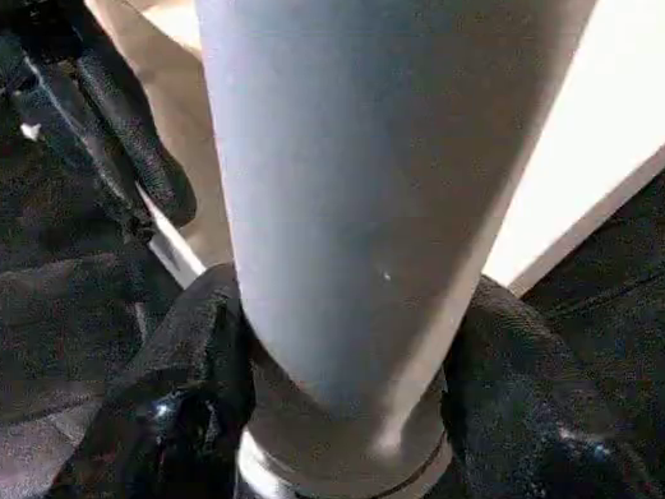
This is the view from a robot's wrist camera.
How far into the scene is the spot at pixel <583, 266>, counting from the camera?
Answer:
I'd say 218 millimeters.
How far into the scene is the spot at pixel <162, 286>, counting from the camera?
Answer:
I'd say 206 millimeters.
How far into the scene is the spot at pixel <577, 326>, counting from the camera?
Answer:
I'd say 202 millimeters.
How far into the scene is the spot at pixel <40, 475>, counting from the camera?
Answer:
I'd say 157 millimeters.
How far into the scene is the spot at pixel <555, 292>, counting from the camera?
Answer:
I'd say 210 millimeters.
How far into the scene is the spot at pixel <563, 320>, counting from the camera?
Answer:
I'd say 203 millimeters.
